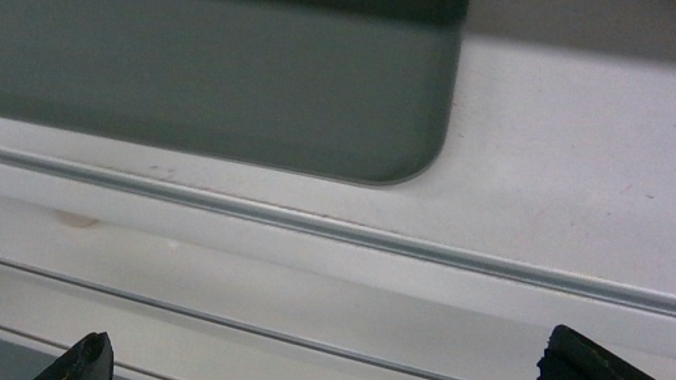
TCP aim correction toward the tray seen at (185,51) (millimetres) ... left: 64; up: 6
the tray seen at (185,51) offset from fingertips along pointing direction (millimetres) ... 245
